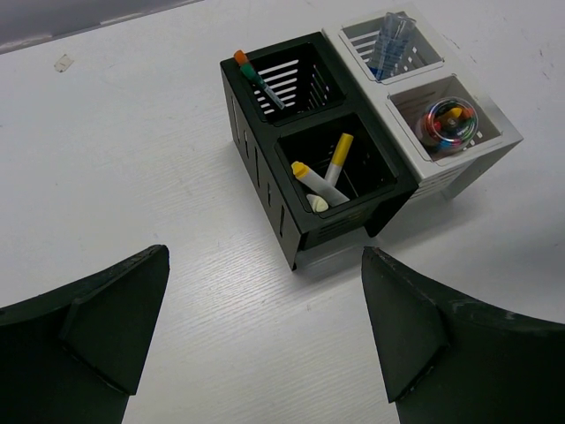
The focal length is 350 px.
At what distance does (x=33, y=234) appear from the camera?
0.40 m

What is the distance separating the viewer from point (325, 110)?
12.08 inches

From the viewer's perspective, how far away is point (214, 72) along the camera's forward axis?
48.9cm

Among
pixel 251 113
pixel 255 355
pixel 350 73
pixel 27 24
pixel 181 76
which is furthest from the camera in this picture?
pixel 27 24

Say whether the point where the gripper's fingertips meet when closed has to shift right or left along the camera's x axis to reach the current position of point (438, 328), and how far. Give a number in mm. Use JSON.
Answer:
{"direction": "right", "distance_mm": 42}

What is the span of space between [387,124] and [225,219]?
8.10 inches

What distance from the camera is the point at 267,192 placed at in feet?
1.13

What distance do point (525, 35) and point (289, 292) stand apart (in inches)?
21.04

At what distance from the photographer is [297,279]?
0.38m

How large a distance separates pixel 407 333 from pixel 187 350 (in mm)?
305

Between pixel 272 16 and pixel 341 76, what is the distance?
28.4cm

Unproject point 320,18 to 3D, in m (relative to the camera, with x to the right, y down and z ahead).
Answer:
(0.070, -0.305, 0.533)

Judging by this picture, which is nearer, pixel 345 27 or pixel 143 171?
pixel 345 27

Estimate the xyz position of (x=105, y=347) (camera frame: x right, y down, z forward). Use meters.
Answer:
(-0.048, 0.037, 0.096)

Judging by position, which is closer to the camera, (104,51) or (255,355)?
(255,355)

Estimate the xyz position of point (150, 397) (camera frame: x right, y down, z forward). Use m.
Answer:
(-0.123, 0.179, 0.337)

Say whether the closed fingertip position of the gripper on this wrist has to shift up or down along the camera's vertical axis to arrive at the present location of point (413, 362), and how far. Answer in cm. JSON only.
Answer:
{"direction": "down", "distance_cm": 2.3}

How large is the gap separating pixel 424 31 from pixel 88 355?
15.54 inches

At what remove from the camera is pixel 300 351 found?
0.35 meters

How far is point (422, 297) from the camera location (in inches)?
3.48

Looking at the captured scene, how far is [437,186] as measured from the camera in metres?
0.36

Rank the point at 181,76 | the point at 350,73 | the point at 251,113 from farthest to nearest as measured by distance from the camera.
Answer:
the point at 181,76 > the point at 350,73 > the point at 251,113

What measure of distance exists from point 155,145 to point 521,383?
0.45 metres

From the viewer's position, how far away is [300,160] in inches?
13.49

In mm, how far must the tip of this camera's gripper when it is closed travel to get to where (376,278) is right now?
48

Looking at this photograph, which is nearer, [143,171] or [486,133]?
[486,133]

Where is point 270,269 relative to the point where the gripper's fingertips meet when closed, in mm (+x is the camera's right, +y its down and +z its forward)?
(0, 44, 236)
